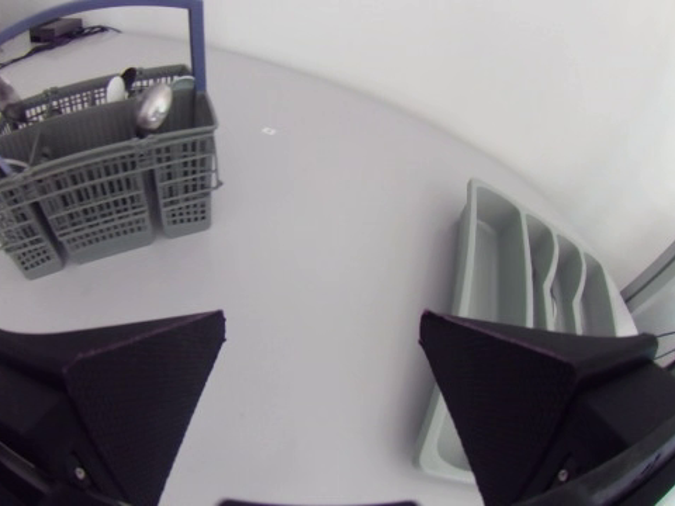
is point (352, 65) behind point (431, 297) depth-wise
a) No
b) Yes
b) Yes
How much distance lies between point (246, 204) and point (175, 329), point to point?
a) 11.1 inches
b) 37.4 inches
c) 20.4 inches
a) 11.1 inches
How far apart are point (513, 300) and point (528, 470) in real space, point to point?
a) 3.5 inches
b) 6.6 inches
c) 12.3 inches
d) 22.8 inches
c) 12.3 inches
please estimate depth for point (513, 300)
a) 6.5 inches
b) 12.4 inches
b) 12.4 inches
Estimate how far point (523, 315) lies from point (352, 65) in the physical scene.
a) 34.0 inches
b) 22.1 inches
b) 22.1 inches
Which of the two, point (246, 204) or point (528, 470), is further from the camera?
a) point (528, 470)
b) point (246, 204)
b) point (246, 204)
Need to know the nearer one: point (523, 315) or point (175, 329).
a) point (523, 315)
b) point (175, 329)
b) point (175, 329)
